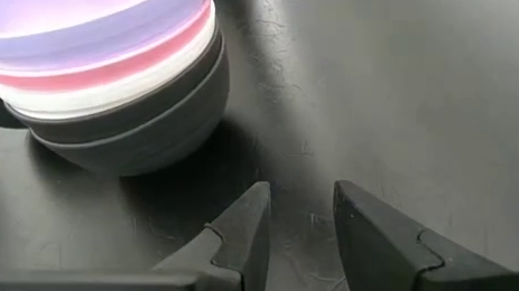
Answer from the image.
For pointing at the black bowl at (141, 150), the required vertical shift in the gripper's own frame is down.
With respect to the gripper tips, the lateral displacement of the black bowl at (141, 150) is 8.4 centimetres left.
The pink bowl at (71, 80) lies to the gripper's left.
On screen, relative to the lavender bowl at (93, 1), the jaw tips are lower.
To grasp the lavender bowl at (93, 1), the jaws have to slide left.
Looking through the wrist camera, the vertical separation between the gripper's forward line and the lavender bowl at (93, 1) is 5.3 centimetres up.
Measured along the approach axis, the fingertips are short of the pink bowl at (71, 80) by 7.1 centimetres.
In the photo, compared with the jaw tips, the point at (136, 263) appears lower.
